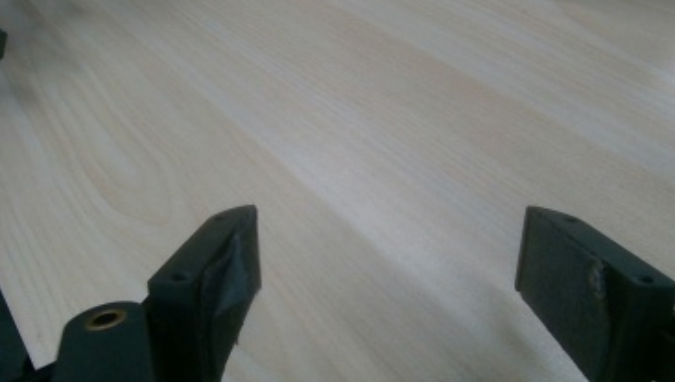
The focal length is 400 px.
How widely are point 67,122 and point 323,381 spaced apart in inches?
6.98

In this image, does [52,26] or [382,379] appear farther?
[52,26]

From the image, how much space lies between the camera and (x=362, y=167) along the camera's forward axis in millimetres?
155

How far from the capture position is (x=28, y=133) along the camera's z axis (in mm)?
203

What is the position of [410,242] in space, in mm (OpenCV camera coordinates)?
(25, 18, 136)

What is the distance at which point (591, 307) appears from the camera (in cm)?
7.2

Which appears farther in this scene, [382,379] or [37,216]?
[37,216]

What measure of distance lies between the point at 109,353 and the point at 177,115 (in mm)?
151

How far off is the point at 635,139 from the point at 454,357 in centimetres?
10.1

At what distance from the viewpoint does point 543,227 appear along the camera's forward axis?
0.286 feet

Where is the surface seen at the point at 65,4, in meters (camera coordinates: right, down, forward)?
(-0.169, -0.116, 0.258)

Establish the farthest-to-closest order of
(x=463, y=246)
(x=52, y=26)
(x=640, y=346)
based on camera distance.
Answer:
(x=52, y=26), (x=463, y=246), (x=640, y=346)

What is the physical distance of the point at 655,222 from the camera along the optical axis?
124 mm

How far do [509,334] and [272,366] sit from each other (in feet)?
0.241

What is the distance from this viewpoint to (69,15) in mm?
251

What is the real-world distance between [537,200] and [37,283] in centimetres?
18.9

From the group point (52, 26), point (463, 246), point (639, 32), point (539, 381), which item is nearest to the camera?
point (539, 381)

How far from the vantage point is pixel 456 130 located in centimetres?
15.5

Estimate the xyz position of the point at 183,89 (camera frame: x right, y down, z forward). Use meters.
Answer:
(-0.074, -0.049, 0.197)

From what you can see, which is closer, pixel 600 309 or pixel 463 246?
pixel 600 309

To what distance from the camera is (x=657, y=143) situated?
13.7 cm

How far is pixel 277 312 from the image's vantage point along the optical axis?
0.133m

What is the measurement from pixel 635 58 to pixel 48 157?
0.259 meters
